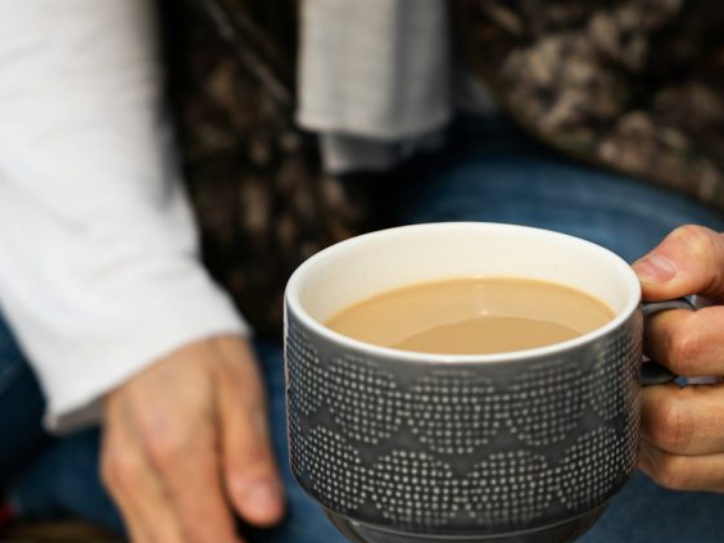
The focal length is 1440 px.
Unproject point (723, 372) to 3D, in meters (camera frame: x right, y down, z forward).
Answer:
(0.16, 0.05, 0.65)

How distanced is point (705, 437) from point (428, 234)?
0.53ft

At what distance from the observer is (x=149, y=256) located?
1048 millimetres

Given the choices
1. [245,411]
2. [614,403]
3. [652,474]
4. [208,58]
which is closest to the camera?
[614,403]

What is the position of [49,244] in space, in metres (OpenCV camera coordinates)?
(-0.23, -0.02, 1.08)

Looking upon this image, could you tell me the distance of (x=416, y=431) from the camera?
58cm

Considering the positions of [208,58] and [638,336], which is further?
[208,58]

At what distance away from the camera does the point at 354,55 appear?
1054 millimetres

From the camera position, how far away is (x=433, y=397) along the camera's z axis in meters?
0.57

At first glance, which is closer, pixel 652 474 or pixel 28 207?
pixel 652 474

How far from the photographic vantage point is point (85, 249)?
106cm

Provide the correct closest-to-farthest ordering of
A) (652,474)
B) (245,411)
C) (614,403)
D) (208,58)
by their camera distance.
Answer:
(614,403)
(652,474)
(245,411)
(208,58)

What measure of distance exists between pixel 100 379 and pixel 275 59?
278mm

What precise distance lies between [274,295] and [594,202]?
0.28m

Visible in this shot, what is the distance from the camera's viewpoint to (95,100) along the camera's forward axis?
43.8 inches

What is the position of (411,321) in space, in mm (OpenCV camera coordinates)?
(22, 22, 637)

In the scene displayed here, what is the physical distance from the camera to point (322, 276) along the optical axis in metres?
0.63

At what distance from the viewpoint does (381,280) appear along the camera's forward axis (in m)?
0.65

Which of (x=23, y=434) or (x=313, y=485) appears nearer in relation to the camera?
(x=313, y=485)

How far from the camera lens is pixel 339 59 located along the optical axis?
1.06 meters

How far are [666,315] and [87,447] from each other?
63 centimetres

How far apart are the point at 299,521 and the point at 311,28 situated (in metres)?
0.36

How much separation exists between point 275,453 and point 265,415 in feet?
0.13
